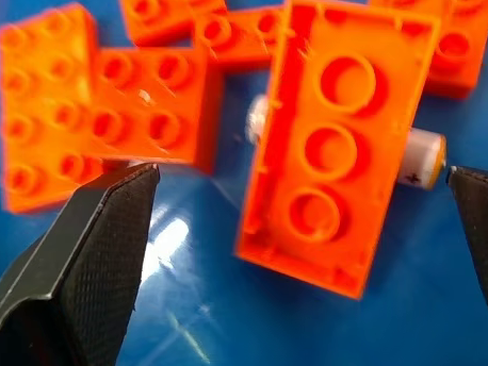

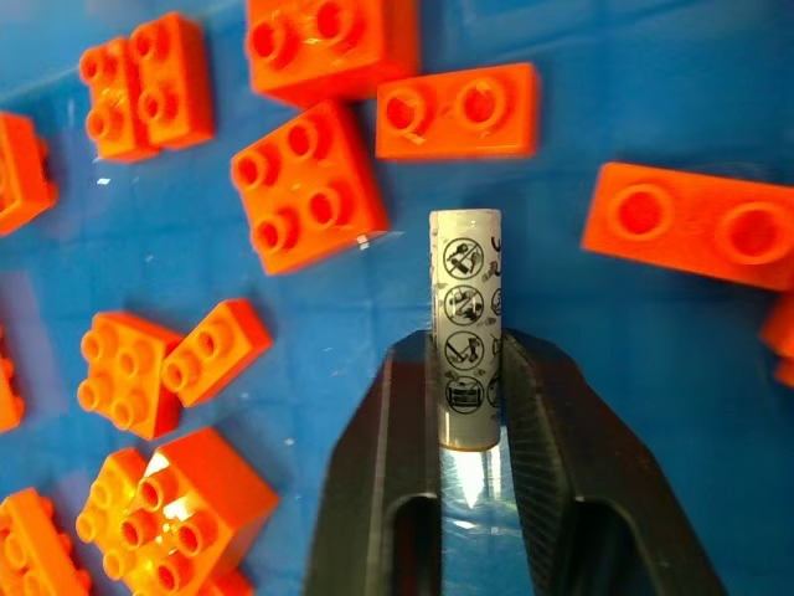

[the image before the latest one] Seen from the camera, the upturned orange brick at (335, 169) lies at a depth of 4 in.
